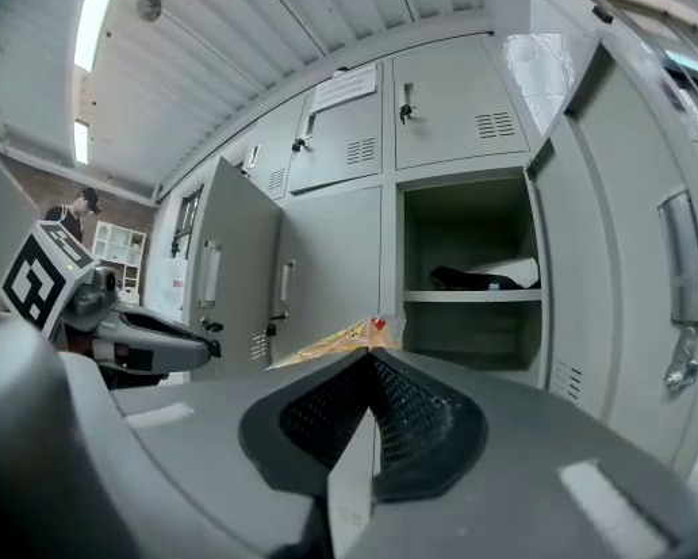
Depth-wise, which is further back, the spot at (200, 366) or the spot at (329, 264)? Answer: The spot at (329, 264).
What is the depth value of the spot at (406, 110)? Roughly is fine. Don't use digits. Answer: Three hundred twenty-six millimetres.
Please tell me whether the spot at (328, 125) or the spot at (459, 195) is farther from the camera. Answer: The spot at (328, 125).
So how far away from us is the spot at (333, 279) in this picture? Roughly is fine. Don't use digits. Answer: Four hundred fourteen millimetres.
